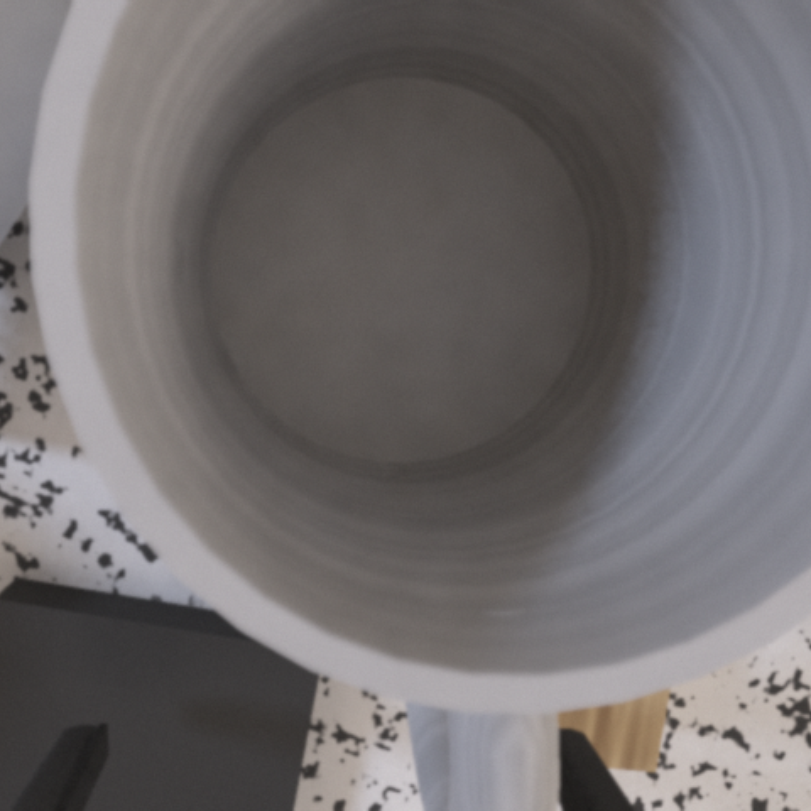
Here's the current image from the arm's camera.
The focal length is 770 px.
What translation, sideways and vertical only, points the jaws at the mug seen at (468, 337)?
Answer: 24 millimetres to the right and 59 millimetres up
What translation, sideways and vertical only, points the jaws at the point at (163, 784)?
Answer: 27 millimetres to the left and 16 millimetres down
camera to the tile seen at (156, 698) distance pls
Answer: roughly 127 millimetres
Is the pointing axis of your fingers within 16 millimetres of the tile seen at (156, 698)? (yes/no)
Answer: no
Estimate depth: the mug seen at (468, 337).
Answer: roughly 126 millimetres
Please estimate how far the point at (163, 784) lies ahead of the gripper tips along its pointing axis.
Answer: roughly 12 millimetres
